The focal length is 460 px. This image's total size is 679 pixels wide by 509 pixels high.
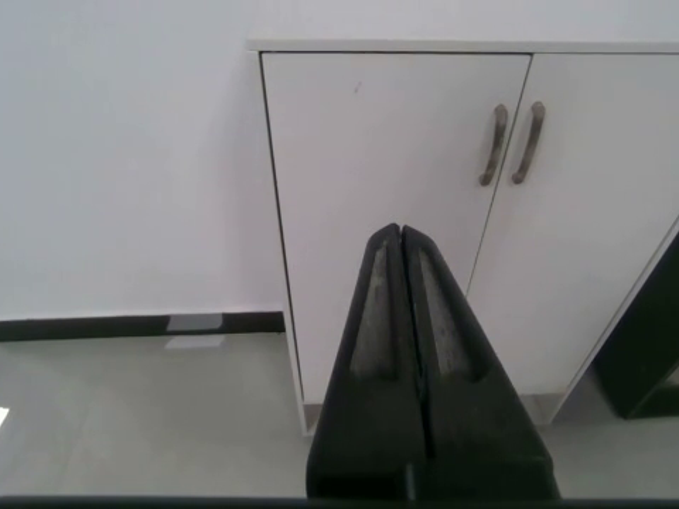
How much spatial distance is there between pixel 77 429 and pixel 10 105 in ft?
1.920

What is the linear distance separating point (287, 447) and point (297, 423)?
0.047m

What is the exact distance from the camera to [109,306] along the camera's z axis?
0.931 meters

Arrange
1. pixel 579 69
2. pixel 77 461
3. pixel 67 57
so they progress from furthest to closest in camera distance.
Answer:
pixel 77 461 → pixel 67 57 → pixel 579 69

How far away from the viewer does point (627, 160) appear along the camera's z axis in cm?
46.8

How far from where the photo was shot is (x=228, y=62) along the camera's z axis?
1.903 feet

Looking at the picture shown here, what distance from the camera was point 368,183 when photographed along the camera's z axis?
1.584 ft

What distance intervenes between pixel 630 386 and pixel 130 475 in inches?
36.98

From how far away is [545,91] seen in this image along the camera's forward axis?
41.5cm

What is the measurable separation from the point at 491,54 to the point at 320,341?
0.444 metres

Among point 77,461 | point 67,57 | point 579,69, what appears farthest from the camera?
point 77,461

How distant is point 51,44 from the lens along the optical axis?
56.1cm

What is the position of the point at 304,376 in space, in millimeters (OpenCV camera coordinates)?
(-54, 198, 746)

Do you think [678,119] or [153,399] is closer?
[678,119]

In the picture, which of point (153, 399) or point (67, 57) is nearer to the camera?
point (67, 57)

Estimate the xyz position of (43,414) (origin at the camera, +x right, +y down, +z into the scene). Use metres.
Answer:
(-0.563, 0.307, 0.895)

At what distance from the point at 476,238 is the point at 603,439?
59.6 centimetres

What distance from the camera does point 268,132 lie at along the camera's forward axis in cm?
43.7

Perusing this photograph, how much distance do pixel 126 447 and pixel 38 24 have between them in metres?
0.692

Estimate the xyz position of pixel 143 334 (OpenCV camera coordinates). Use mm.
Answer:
(-412, 170, 992)

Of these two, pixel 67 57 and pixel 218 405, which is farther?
pixel 218 405

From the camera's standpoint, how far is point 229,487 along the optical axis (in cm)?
80.5

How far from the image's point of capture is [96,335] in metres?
0.990
